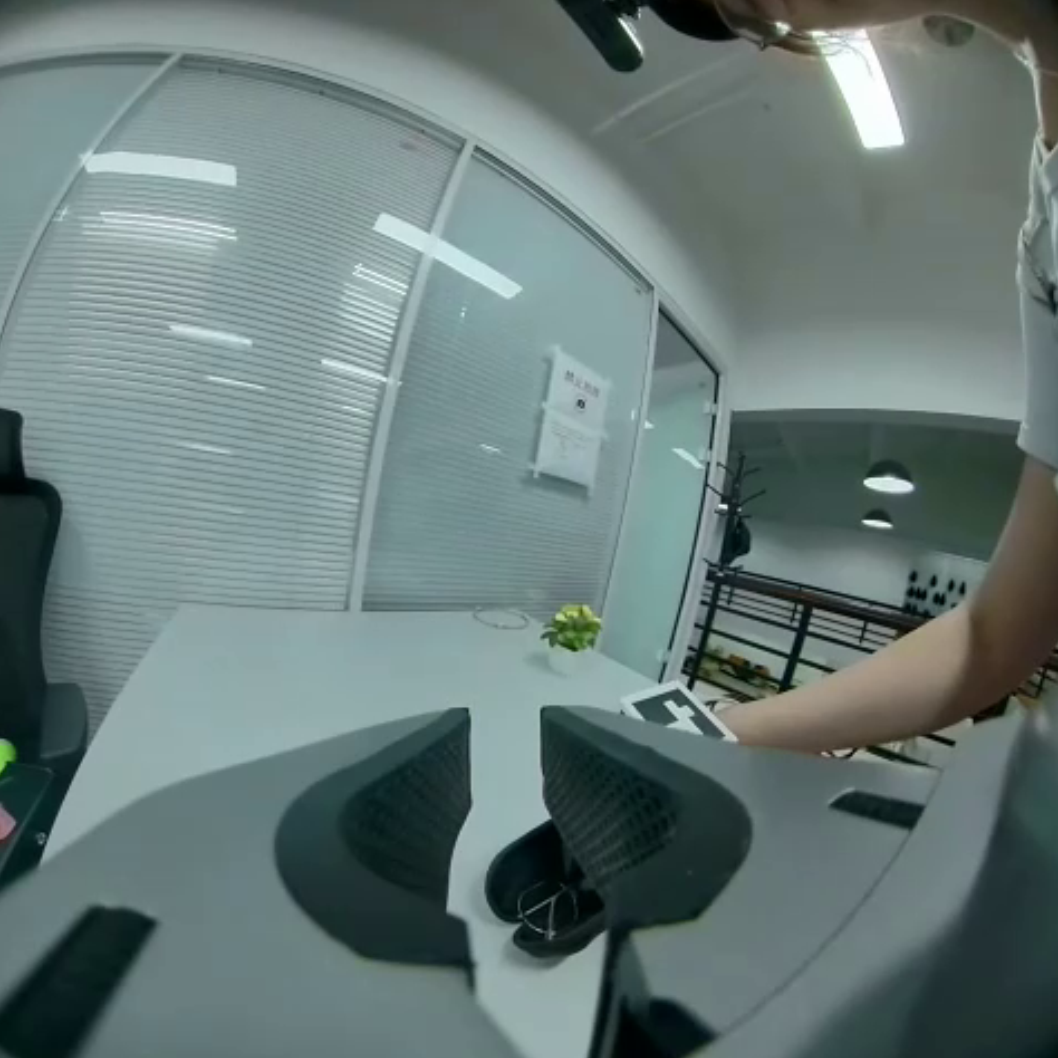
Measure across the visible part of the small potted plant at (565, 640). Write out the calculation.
Real size ~ 13.8 cm
Edges: (550, 661), (590, 610)
Size in pixels = sqrt((590 - 550)**2 + (661 - 610)**2) = 65 px
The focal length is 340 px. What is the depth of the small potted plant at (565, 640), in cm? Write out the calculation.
Distance = focal length * real size / size in pixels = 340 * 13.8 / 65 = 72.2 cm
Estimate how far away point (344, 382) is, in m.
0.74
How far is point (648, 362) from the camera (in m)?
1.35
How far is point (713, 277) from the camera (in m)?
1.62
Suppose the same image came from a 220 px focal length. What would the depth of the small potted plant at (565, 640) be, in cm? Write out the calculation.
Distance = focal length * real size / size in pixels = 220 * 13.8 / 65 = 46.7 cm
